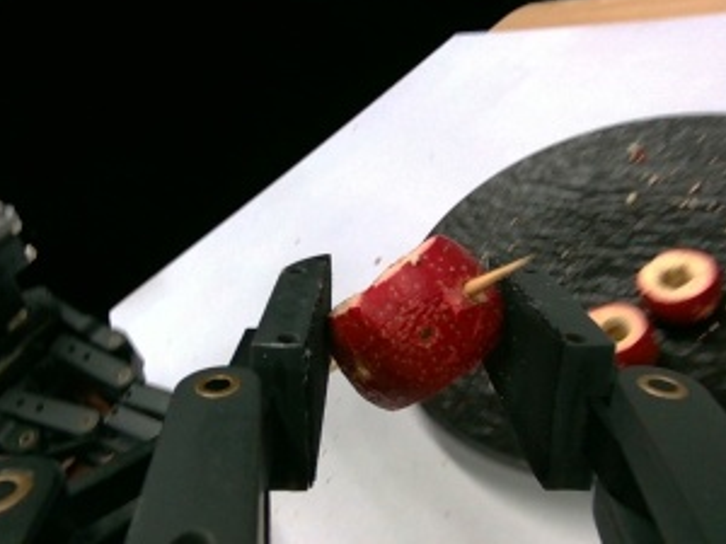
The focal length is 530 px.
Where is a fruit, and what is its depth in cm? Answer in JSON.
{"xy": [678, 281], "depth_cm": 20.6}
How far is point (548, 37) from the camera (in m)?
0.488
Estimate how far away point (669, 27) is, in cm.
38.7
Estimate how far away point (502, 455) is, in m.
0.192
